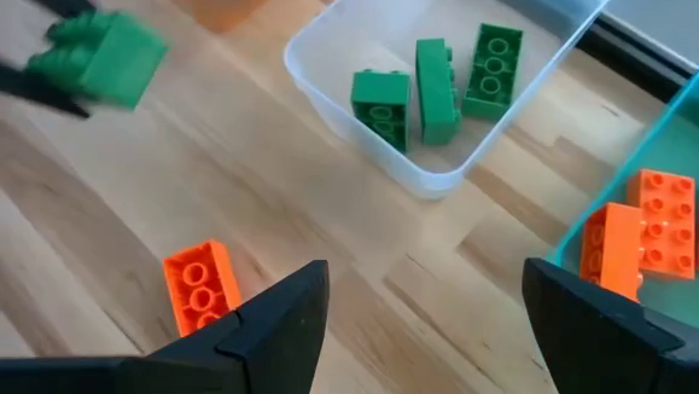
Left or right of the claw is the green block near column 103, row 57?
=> The green block near column 103, row 57? left.
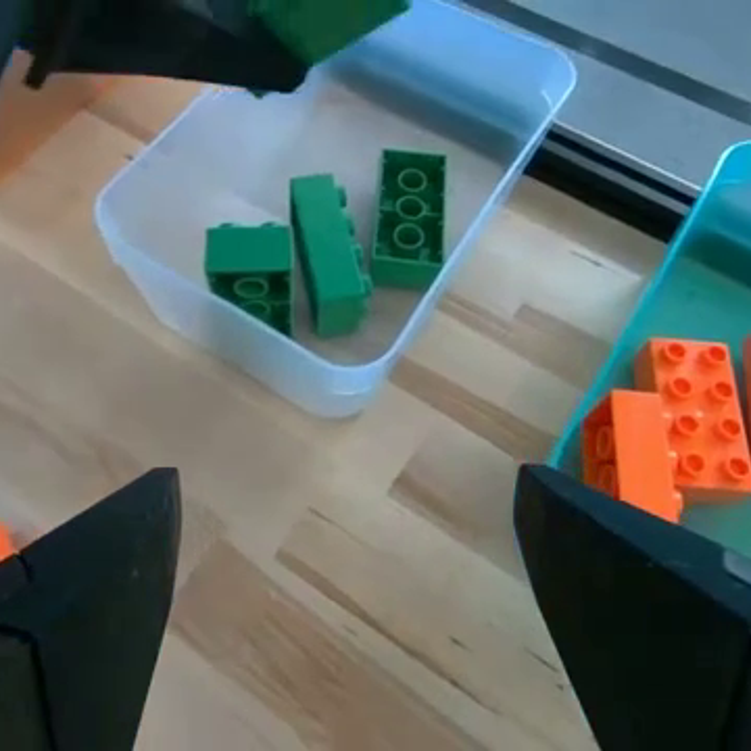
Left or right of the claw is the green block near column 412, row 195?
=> The green block near column 412, row 195? right.
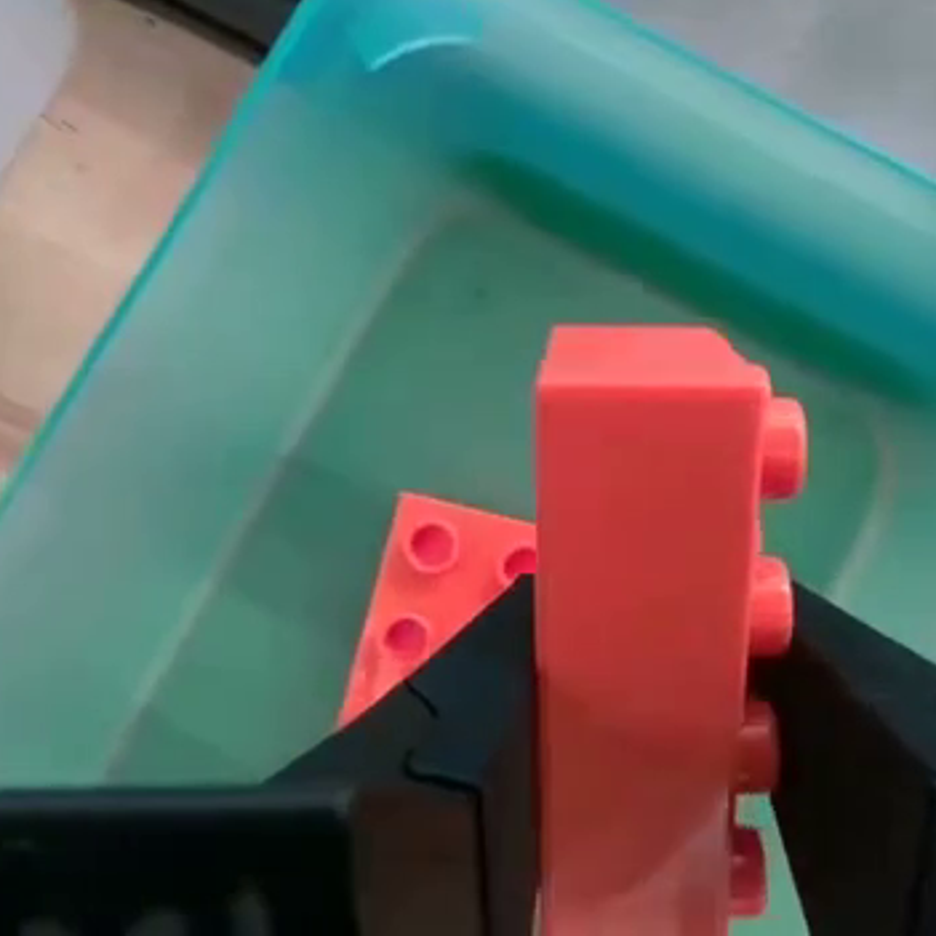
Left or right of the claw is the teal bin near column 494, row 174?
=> The teal bin near column 494, row 174? left.
